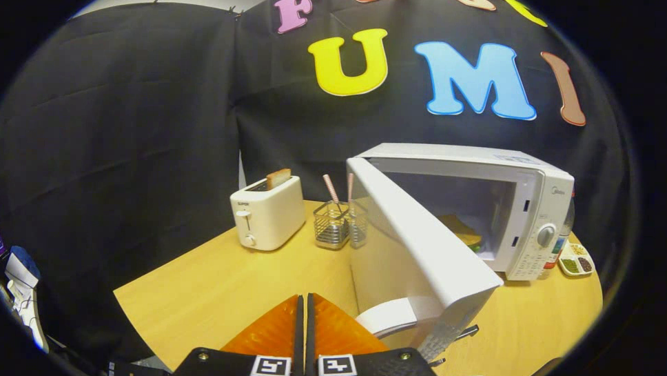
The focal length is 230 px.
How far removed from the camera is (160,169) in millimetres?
680

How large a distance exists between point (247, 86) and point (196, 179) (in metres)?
0.54

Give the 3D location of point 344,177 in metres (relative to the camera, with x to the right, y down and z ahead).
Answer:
(0.039, -0.043, 0.812)

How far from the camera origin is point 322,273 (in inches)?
16.63

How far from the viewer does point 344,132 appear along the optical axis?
770 mm

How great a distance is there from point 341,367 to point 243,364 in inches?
1.42

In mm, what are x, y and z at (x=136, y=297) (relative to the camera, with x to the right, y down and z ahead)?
(-456, 284, 313)

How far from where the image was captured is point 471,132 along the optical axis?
564 millimetres

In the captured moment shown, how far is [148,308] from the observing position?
0.29 m

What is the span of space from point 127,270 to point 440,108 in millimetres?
1284

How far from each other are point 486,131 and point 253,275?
0.76 m

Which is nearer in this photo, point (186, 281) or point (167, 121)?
point (186, 281)

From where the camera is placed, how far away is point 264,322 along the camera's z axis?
0.09 meters

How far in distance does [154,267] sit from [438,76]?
4.258 ft

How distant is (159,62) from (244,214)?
860 millimetres

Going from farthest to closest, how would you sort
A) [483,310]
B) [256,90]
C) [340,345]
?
[256,90], [483,310], [340,345]

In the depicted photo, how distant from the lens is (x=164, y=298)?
33.0 cm

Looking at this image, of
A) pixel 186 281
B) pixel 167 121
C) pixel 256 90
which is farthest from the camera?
pixel 256 90

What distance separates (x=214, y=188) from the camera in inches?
35.23

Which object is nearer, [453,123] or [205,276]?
[205,276]

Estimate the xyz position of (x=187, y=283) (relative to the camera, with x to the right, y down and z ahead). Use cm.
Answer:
(-33.1, 24.6, 39.5)

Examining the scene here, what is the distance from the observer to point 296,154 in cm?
87.8

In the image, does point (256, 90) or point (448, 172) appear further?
point (256, 90)
